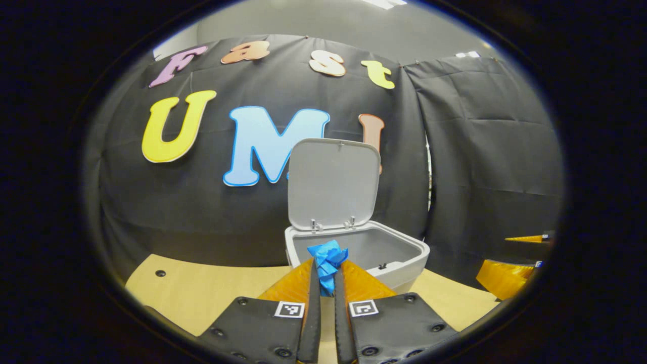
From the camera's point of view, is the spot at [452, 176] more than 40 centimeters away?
yes
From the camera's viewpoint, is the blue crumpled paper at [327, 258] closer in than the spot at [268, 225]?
yes
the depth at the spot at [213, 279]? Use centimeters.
about 38.3 centimeters
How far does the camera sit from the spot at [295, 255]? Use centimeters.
about 22.1 centimeters
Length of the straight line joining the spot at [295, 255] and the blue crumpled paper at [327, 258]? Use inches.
about 4.4 inches
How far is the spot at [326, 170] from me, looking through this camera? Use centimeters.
about 34.0 centimeters
